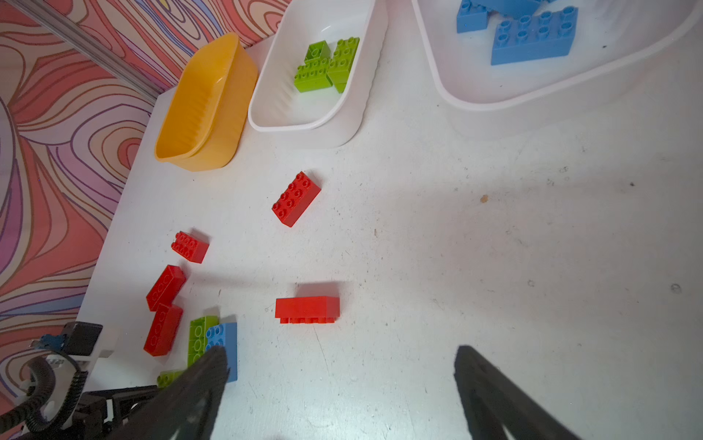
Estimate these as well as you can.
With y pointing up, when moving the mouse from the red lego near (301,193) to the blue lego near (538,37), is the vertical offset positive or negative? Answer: Positive.
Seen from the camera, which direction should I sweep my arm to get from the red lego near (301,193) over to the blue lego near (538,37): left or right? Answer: Right.
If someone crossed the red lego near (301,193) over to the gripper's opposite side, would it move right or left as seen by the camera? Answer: Right.
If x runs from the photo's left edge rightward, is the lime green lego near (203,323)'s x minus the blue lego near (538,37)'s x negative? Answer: Yes.
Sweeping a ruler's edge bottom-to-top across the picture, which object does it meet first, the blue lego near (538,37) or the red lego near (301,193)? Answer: The red lego.
